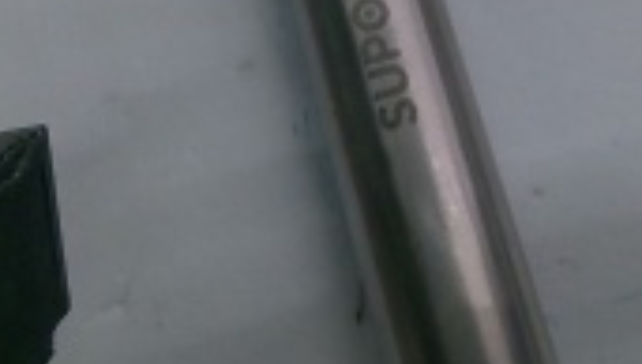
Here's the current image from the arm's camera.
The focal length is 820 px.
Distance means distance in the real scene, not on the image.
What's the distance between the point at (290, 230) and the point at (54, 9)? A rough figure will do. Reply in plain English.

approx 53 millimetres

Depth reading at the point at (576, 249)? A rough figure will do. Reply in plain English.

The point at (576, 249) sits about 123 millimetres away.

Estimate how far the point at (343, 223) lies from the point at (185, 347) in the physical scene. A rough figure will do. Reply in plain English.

Just about 29 millimetres.

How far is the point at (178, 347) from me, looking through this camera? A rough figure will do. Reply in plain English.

Roughly 123 millimetres from the viewpoint.

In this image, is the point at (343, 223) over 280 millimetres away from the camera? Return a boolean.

False

